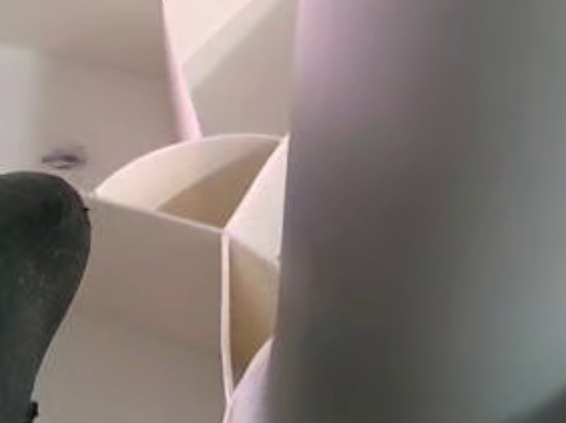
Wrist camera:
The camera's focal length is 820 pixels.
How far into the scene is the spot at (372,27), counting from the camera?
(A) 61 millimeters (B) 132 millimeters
A
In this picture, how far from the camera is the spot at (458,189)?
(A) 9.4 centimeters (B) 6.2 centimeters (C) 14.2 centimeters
B
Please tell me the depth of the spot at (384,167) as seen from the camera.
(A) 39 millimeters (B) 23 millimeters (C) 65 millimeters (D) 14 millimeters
C
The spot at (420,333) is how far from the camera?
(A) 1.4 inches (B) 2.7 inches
B
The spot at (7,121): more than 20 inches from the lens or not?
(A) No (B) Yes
A
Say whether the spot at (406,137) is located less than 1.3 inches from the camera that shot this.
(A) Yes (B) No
B
